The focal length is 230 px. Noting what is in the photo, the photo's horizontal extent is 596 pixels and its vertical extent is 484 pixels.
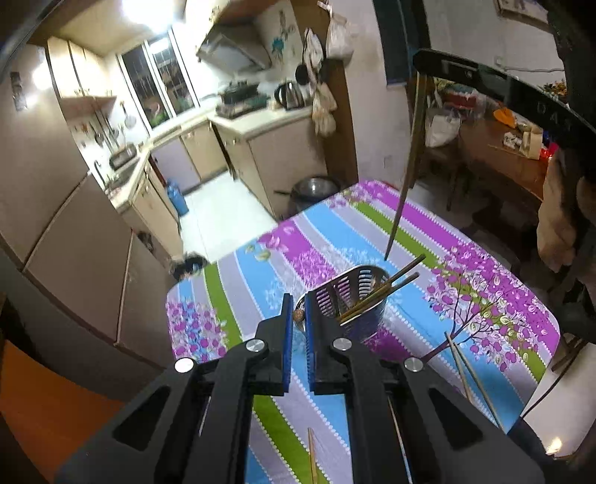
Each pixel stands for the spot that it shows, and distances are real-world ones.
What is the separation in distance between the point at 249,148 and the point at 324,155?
0.560 meters

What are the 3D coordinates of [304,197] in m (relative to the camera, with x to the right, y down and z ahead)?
(0.029, -0.302, 1.403)

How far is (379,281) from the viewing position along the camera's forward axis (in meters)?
0.335

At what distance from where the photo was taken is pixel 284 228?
648 millimetres

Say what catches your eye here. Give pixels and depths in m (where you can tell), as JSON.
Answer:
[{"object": "counter", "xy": [267, 123], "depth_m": 1.236}, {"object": "slotted metal holder", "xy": [361, 294]}]

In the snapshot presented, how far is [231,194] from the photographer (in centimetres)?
225.5

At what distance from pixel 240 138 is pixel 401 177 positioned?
1.288m

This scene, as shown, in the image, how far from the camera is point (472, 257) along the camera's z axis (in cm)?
43.2

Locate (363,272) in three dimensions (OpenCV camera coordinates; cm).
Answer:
(10.0, 4.1, 34.8)

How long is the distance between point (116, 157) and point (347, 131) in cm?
241.9

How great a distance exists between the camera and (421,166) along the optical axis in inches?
64.50

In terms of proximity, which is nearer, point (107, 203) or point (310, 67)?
point (107, 203)

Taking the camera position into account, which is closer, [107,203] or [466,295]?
[466,295]

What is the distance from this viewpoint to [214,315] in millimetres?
497

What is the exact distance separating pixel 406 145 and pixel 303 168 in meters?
0.841

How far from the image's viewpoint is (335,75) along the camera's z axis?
985 millimetres

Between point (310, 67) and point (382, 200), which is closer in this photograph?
point (382, 200)

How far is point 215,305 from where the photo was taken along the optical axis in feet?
1.699
